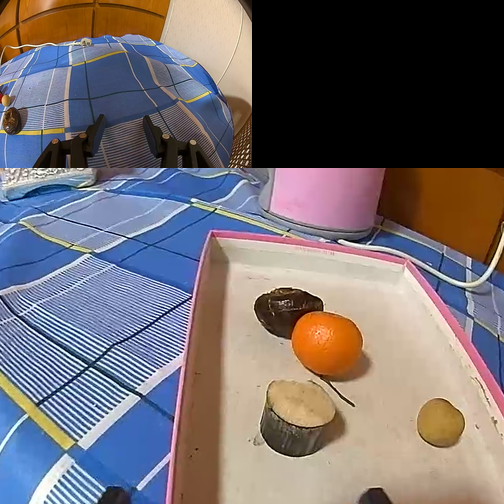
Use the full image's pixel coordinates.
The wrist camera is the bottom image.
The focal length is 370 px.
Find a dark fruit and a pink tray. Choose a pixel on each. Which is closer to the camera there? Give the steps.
Dark fruit: pixel (286, 311), depth ≈ 21.9 cm
Pink tray: pixel (187, 394), depth ≈ 16.8 cm
Depths: 16.8 < 21.9
Closer: pink tray
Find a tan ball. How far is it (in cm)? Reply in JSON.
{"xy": [440, 422], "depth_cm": 17.7}
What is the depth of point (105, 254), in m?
0.31
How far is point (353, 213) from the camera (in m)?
0.36
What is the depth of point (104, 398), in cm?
18.8
